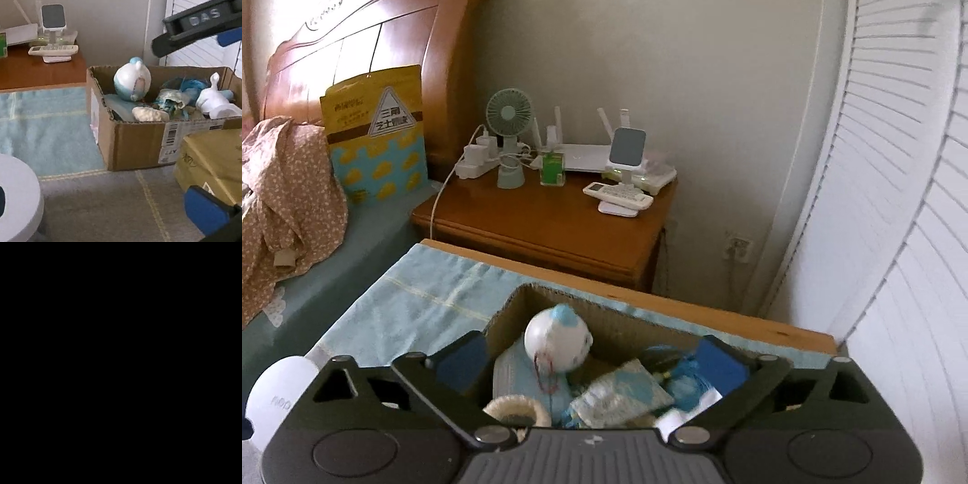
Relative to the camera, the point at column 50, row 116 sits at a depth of 377 millimeters.
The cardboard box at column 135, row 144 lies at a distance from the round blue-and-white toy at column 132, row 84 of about 85 millimeters.
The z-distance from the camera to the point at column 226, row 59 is 591 millimeters.
